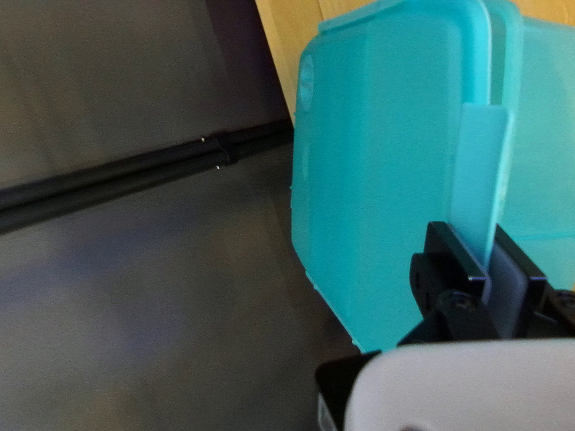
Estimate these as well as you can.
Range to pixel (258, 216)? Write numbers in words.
twenty-four inches
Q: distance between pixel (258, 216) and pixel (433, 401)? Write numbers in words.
twenty-two inches
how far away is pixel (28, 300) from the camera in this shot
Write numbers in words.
seventeen inches
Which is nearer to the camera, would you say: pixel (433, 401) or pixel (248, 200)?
pixel (433, 401)
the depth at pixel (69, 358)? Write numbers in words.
seventeen inches
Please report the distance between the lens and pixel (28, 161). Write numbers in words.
seventeen inches
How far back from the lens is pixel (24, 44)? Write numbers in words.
eighteen inches
